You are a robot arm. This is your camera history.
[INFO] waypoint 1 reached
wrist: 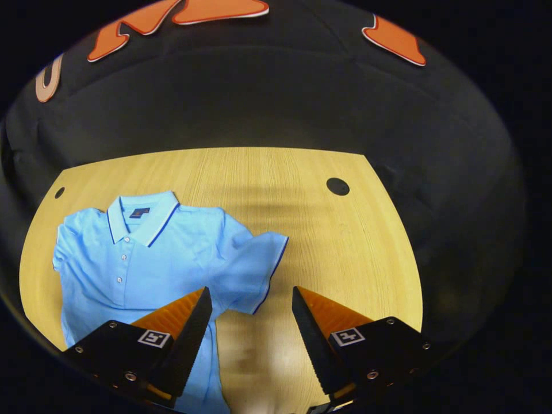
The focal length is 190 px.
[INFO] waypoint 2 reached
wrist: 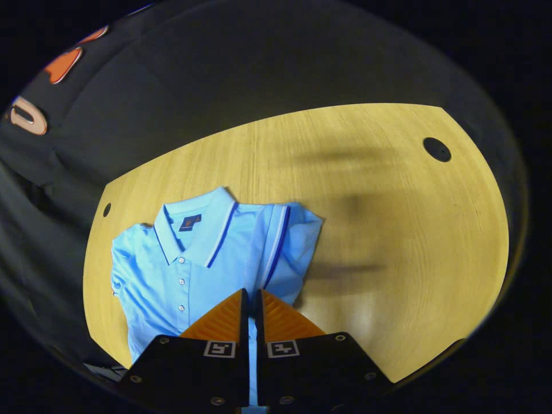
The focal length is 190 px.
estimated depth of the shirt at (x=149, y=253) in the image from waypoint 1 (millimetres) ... 224
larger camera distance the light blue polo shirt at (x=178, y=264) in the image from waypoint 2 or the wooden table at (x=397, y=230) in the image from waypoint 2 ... light blue polo shirt
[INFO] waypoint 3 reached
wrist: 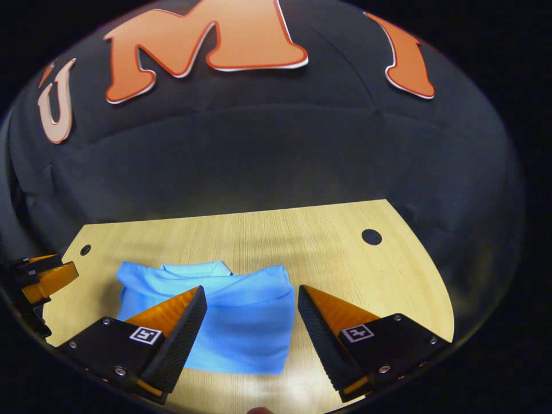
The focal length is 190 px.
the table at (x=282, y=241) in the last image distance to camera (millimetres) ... 373
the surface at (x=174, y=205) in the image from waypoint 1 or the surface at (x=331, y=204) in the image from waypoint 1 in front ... surface at (x=174, y=205) in the image from waypoint 1
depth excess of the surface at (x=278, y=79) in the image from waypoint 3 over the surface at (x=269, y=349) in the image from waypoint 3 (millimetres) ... 33
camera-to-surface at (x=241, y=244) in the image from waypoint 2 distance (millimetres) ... 214
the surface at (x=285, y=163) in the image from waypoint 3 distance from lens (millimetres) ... 347
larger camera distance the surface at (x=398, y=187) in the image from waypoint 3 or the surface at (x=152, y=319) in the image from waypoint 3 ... surface at (x=398, y=187) in the image from waypoint 3
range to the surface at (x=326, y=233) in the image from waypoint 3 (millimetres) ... 389
